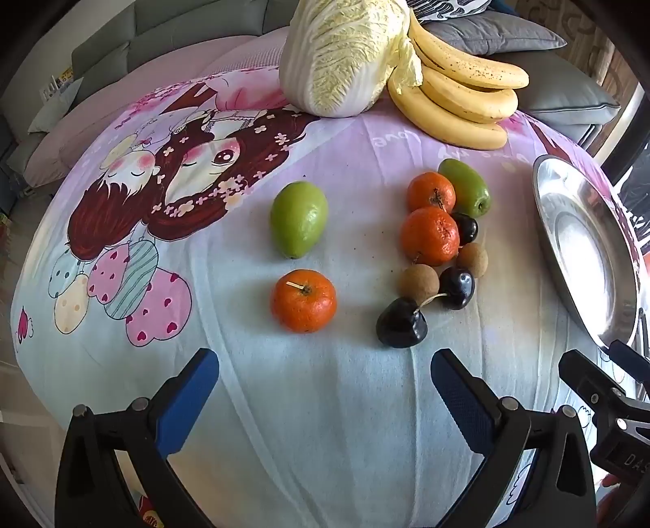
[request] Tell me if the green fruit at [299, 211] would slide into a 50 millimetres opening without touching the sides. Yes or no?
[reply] yes
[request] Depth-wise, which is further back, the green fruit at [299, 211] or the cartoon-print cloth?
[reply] cartoon-print cloth
